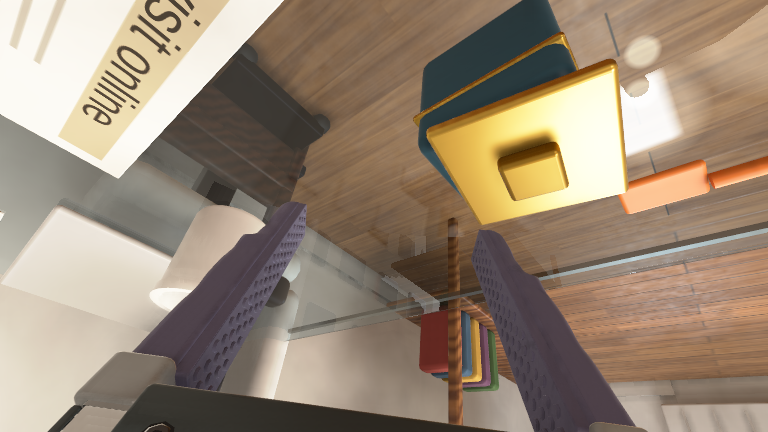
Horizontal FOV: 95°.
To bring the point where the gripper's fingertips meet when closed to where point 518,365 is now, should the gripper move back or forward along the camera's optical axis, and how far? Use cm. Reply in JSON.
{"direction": "back", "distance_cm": 6.5}

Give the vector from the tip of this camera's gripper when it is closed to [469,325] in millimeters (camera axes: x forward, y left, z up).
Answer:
(1318, -358, -455)

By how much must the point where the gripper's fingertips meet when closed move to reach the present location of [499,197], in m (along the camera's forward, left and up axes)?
(0.042, -0.066, 0.019)

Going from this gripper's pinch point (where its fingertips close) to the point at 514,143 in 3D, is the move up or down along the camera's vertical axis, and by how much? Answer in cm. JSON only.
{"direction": "up", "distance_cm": 4.4}

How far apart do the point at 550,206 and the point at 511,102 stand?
8.0cm

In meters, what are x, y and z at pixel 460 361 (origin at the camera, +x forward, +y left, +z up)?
(1.240, -0.270, -0.513)

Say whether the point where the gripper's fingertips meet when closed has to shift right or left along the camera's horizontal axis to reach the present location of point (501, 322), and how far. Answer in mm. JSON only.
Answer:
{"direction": "right", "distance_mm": 38}

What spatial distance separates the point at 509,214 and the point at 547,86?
3.46 inches

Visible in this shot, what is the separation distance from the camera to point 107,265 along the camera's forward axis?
562mm

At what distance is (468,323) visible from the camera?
1.485 metres

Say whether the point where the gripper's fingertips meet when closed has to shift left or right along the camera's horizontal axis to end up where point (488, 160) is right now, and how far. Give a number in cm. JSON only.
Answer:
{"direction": "right", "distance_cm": 5.3}

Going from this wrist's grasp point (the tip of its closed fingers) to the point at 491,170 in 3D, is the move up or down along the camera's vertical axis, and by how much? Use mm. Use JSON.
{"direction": "up", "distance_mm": 33}

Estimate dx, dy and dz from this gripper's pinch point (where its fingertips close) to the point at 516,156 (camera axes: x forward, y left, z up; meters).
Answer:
(0.009, -0.064, 0.038)

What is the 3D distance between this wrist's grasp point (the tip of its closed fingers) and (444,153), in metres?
0.054

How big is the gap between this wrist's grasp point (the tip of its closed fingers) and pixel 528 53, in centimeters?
11.2

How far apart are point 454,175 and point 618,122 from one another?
0.080 metres

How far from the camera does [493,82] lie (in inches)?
7.14

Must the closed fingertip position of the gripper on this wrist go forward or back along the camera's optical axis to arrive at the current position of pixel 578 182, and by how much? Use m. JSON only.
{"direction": "forward", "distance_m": 0.025}

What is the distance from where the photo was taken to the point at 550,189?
186 mm

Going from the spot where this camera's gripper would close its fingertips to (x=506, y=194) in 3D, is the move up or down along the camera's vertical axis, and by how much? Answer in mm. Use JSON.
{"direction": "up", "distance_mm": 20}
